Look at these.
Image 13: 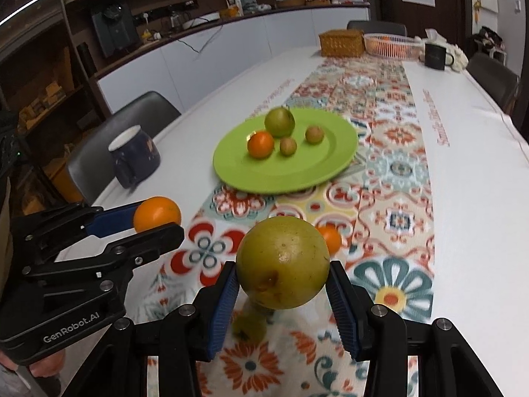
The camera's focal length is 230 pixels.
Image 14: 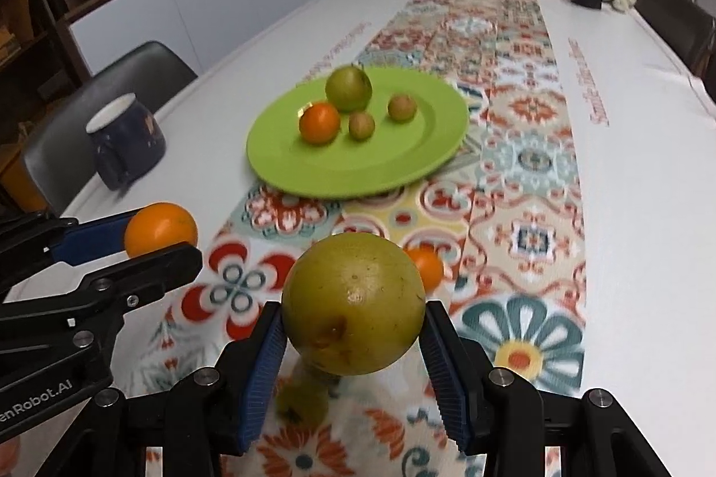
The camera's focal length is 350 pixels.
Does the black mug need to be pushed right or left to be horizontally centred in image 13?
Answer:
right
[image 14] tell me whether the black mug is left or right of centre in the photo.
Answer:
left
